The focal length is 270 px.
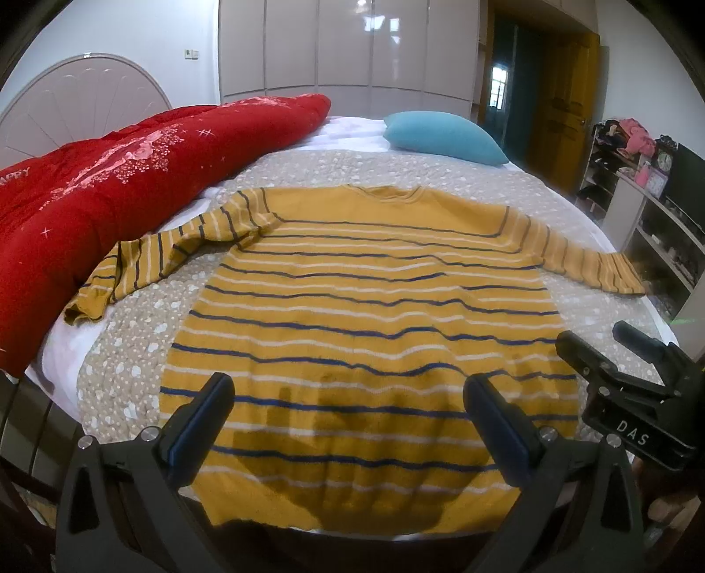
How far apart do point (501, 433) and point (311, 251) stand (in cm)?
29.7

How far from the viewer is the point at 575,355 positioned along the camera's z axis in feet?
0.401

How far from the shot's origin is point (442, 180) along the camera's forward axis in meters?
0.558

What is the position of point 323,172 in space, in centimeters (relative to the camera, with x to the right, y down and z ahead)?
(-5.7, -27.5, 56.0)

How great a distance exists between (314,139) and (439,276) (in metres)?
0.826

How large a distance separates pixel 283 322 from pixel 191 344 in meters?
0.090

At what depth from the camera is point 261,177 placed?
0.530 meters

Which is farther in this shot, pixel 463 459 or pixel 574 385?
pixel 574 385

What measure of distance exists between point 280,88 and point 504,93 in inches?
94.63

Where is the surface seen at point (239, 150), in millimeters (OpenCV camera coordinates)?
(-257, -338, 533)

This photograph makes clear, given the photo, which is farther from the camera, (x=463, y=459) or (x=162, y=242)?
(x=162, y=242)

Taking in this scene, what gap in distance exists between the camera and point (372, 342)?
0.236 metres

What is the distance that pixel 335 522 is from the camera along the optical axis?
13.8cm

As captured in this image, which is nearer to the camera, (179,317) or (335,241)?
(179,317)

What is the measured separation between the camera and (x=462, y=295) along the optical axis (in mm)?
267

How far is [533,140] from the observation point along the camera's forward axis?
2213 millimetres

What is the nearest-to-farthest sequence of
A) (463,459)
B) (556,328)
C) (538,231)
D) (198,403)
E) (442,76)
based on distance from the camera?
(198,403) < (463,459) < (556,328) < (538,231) < (442,76)

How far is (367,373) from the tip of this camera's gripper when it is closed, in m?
0.081

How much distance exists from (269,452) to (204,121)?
642 millimetres

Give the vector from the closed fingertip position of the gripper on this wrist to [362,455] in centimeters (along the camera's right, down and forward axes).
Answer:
(1.0, 7.5, 3.3)

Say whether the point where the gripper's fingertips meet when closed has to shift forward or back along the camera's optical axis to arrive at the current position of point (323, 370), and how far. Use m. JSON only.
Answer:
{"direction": "forward", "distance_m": 0.075}

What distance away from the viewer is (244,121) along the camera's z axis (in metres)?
0.535

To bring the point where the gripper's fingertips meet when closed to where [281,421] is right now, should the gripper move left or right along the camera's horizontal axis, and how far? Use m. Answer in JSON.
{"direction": "left", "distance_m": 0.048}

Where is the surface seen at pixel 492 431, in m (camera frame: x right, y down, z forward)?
(0.049, 0.046, 0.075)

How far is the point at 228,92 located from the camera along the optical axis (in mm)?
1647

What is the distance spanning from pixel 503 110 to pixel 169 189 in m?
3.345

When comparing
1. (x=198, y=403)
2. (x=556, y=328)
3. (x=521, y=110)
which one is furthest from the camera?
(x=521, y=110)
